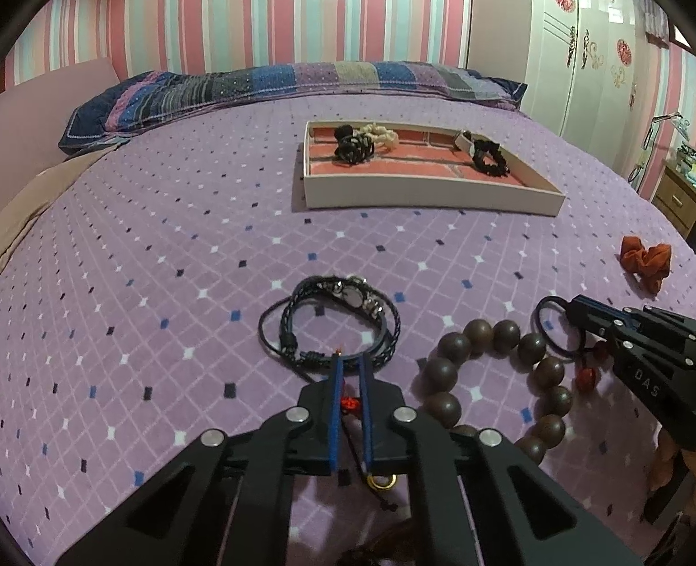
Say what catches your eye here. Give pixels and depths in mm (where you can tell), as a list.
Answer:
- red cord ornament (348, 404)
- black braided bracelet watch (339, 315)
- brown wooden bead bracelet (497, 376)
- wardrobe (587, 69)
- striped pillow (281, 89): 824 mm
- white tray (434, 197): 262 mm

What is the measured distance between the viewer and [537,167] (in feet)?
1.39

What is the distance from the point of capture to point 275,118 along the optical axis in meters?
0.57

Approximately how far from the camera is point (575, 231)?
0.27 meters

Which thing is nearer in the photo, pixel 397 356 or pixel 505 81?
pixel 397 356

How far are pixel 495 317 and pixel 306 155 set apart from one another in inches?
9.53

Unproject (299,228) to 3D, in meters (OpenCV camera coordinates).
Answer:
(-0.042, -0.047, 0.235)

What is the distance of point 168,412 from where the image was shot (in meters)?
0.11

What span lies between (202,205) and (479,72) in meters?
1.82

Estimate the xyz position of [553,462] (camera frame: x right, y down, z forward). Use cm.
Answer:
(11.3, 9.8, 9.6)

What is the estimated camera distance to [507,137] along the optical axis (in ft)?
1.85

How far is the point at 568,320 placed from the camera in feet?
0.52

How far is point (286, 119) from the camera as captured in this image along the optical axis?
0.54 meters

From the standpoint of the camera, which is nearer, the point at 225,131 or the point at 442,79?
the point at 225,131

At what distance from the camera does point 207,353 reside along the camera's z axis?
143mm

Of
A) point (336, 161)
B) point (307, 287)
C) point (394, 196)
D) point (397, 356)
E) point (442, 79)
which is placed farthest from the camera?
point (442, 79)

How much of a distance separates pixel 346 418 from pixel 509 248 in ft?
0.66

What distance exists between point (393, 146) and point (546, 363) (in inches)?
14.74
